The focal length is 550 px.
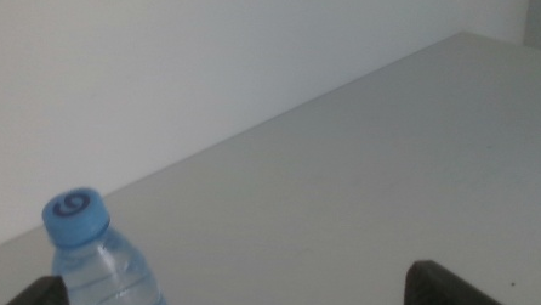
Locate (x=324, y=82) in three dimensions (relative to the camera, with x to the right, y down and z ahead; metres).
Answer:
(0.066, -0.086, 0.681)

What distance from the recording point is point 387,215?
1.592 feet

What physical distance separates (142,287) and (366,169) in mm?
302

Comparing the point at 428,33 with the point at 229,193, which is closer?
the point at 229,193

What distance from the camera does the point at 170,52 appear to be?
545mm

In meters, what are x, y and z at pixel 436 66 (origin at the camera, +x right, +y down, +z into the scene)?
(0.210, -0.110, 0.724)

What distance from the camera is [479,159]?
540mm

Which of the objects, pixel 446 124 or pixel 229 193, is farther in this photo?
pixel 446 124

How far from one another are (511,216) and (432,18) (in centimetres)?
36.5

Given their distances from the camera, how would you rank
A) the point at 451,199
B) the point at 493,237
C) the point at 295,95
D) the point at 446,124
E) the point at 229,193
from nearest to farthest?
the point at 493,237
the point at 451,199
the point at 229,193
the point at 446,124
the point at 295,95

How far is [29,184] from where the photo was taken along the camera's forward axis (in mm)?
513

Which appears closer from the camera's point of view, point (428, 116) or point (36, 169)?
point (36, 169)

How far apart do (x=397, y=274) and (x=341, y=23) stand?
1.105ft

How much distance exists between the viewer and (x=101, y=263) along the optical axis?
11.20 inches

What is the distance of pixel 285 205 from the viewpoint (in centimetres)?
51.5

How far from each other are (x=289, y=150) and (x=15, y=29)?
295 mm

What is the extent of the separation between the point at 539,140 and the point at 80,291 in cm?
45.9

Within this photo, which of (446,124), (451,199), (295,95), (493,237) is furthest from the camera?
(295,95)

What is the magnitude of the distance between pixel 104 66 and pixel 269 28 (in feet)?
0.614

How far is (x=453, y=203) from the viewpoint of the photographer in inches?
19.28

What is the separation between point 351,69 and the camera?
0.699m

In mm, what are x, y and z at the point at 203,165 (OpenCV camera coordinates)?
(-74, 15, 597)

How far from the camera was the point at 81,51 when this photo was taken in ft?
1.618
